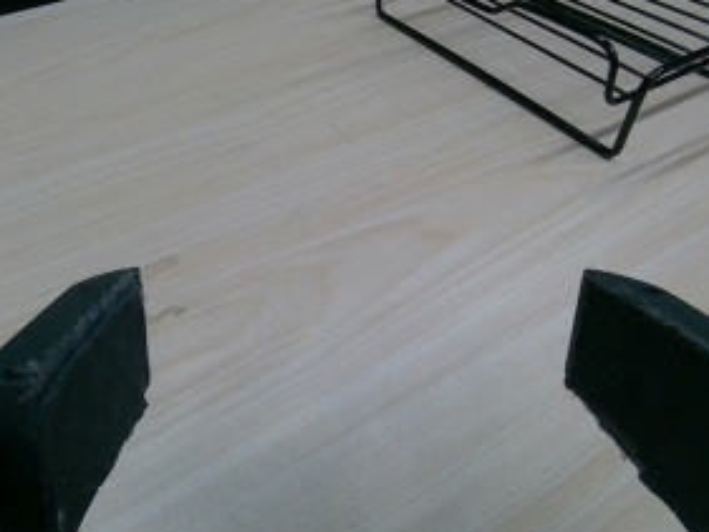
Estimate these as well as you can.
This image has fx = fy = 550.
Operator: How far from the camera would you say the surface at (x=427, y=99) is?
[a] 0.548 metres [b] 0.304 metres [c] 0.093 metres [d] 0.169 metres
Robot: [b]
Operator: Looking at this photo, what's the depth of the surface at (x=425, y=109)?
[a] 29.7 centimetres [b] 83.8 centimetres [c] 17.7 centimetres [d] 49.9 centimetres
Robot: [a]
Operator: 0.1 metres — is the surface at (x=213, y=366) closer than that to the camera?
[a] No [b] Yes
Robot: [a]
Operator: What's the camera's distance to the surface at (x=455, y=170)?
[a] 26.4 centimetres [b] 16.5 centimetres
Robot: [a]
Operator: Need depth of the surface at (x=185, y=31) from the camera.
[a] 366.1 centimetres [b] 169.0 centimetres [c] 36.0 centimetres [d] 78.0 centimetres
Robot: [c]
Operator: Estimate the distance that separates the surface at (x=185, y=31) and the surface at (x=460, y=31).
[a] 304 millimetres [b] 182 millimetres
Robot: [b]
